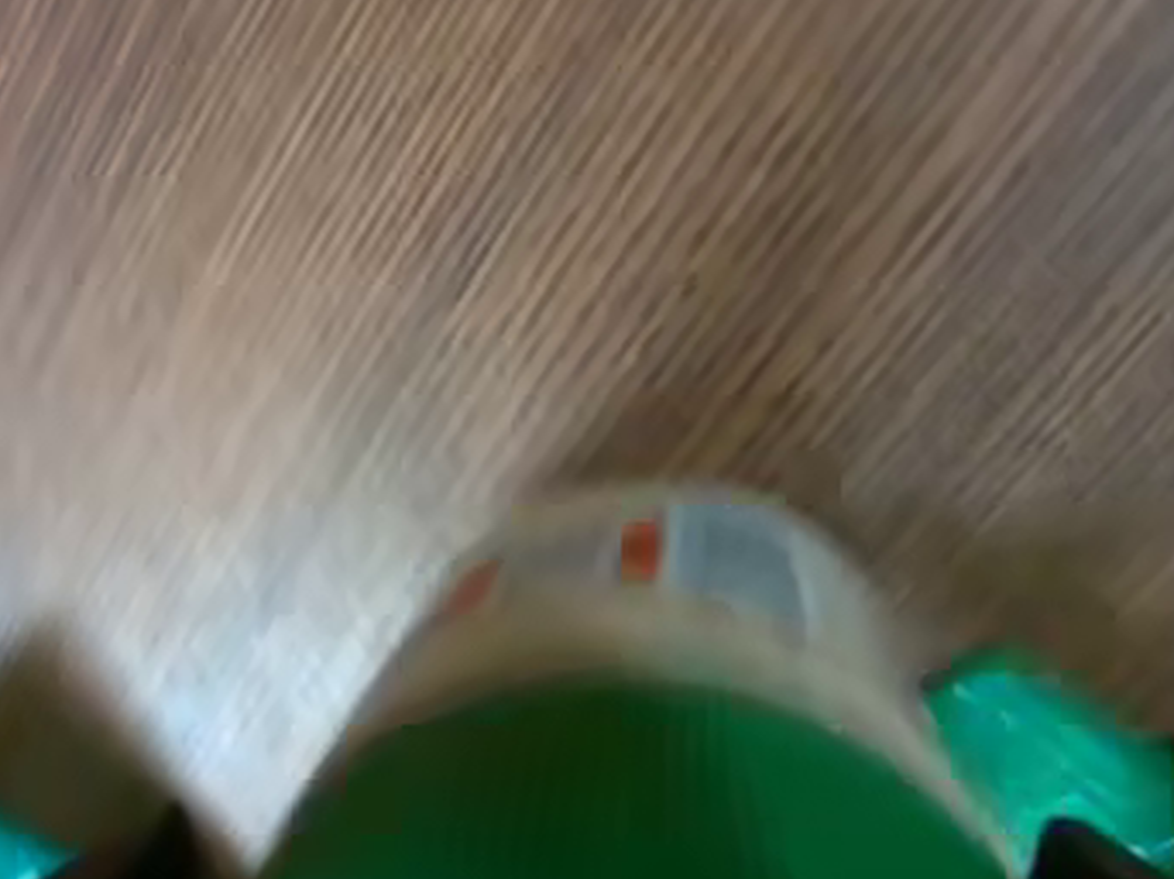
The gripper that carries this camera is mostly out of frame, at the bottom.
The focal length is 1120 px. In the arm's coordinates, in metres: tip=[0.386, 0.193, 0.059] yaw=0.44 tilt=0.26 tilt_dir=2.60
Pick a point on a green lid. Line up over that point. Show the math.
Green lid: pixel (657, 856)
Where the gripper would land: (685, 595)
Offset right in the picture: about 0.006 m (as if seen from straight overhead; perspective puts the point's pixel left of the landing spot)
Offset up in the picture: about 0.016 m (as if seen from straight overhead; perspective puts the point's pixel below the landing spot)
Picture right, in the arm's axes = (cos(yaw), sin(yaw)) = (cos(0.44), sin(0.44)) = (0.905, 0.426)
Picture up, in the arm's axes = (-sin(yaw), cos(yaw)) = (-0.426, 0.905)
Move = offset right * picture right + offset up * picture up = 0.006 * (0.905, 0.426) + 0.016 * (-0.426, 0.905) = (-0.001, 0.017) m
New position = tip + move = (0.386, 0.193) + (-0.001, 0.017) = (0.385, 0.210) m
Length of the move = sqrt((-0.001)^2 + 0.017^2) = 0.017 m
Lined up already (within 0.02 m)? 0.017 < 0.02, so yes
